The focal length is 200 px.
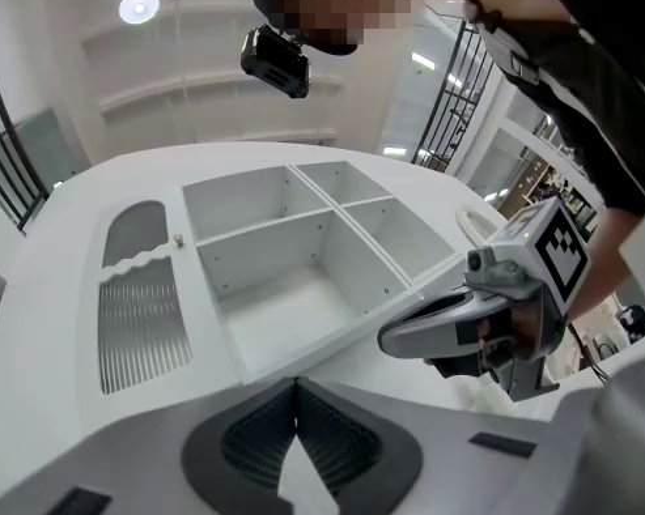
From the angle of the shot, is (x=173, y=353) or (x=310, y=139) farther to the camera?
(x=310, y=139)

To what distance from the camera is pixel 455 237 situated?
1.146m

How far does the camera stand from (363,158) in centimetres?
165.8

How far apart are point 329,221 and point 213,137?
13.568 ft

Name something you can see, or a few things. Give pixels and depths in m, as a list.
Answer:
- small knob (179, 239): 0.362 m

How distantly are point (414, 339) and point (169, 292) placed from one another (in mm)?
392

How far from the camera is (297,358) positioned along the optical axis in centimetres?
29.2

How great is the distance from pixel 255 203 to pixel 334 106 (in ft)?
15.532

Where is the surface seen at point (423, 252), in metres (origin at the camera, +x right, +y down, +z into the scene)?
(0.360, -0.022, 0.688)

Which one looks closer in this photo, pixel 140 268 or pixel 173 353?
pixel 173 353

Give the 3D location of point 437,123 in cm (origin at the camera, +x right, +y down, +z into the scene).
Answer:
(255.5, -294.0, 374.2)

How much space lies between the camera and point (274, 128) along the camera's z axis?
3.879 m

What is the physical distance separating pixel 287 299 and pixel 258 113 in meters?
4.355

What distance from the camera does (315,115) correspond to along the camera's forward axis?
413.1 cm

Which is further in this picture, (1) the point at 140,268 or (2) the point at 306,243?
(2) the point at 306,243

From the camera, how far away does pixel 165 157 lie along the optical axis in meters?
1.195

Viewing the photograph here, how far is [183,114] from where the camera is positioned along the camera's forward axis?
8.866ft

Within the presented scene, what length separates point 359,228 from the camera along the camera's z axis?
54.9 cm
